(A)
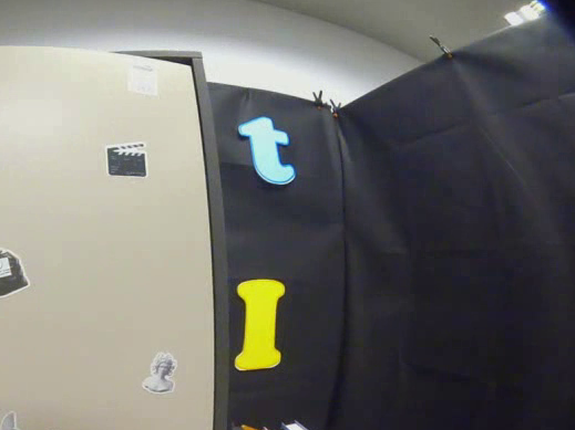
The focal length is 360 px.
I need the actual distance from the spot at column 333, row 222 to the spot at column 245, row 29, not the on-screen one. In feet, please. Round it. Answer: 3
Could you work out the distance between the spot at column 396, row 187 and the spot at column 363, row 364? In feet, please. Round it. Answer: 2
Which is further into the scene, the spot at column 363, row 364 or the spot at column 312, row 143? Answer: spot at column 312, row 143
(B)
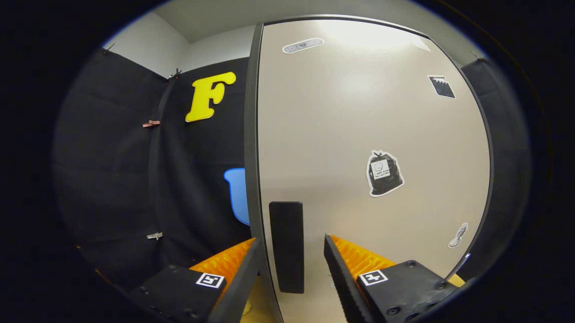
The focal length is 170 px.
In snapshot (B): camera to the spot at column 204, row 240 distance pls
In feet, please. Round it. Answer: 2
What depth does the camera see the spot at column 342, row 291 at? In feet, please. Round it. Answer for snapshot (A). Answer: 4
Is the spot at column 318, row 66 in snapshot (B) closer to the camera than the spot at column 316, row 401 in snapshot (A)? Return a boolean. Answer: true
